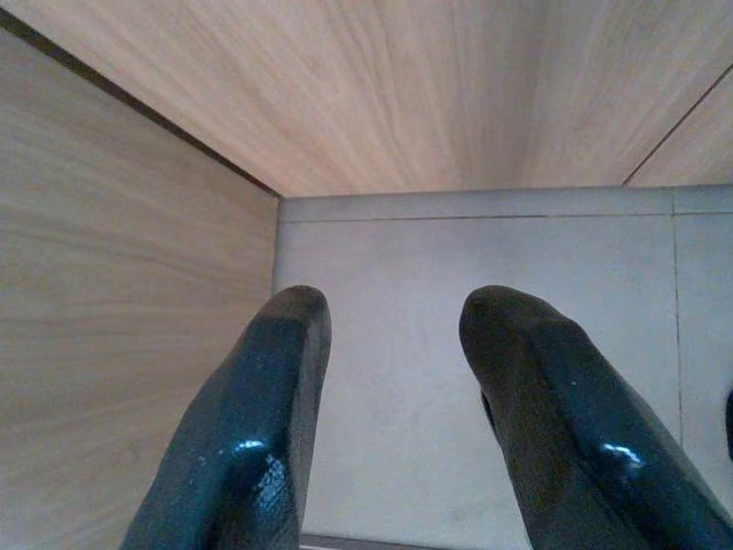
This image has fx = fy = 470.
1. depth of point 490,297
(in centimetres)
~9.4 centimetres.
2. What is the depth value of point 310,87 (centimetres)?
~40.6 centimetres.
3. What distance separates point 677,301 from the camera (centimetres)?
~63.4 centimetres.
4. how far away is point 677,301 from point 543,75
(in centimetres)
~43.1 centimetres.
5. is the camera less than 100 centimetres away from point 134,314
Yes.
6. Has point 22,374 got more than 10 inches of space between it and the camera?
Yes.
